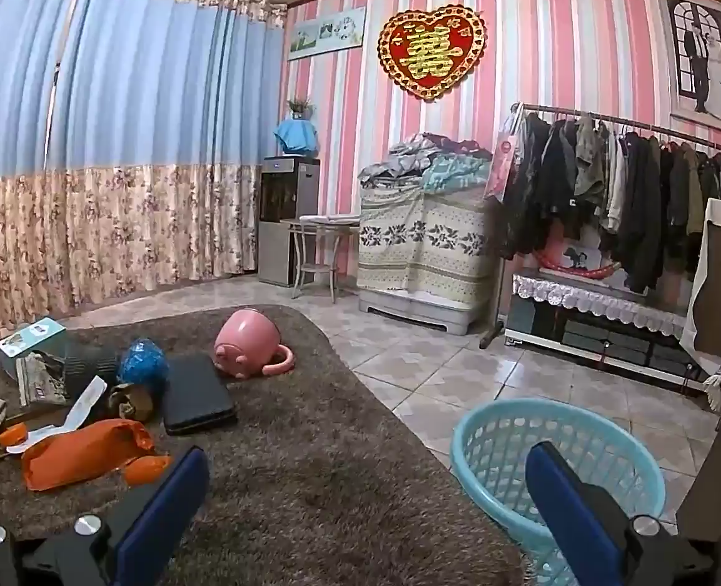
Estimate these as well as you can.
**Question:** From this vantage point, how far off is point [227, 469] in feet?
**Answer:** 1.0

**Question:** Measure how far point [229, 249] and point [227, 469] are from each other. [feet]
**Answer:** 9.6

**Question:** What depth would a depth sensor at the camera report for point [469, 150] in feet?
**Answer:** 7.1

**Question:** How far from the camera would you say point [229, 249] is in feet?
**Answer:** 9.9

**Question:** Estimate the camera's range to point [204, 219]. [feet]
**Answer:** 9.1

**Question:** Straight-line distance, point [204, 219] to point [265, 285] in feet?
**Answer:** 2.4

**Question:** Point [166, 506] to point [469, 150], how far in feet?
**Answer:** 7.8

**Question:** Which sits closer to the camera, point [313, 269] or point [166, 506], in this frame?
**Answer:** point [166, 506]

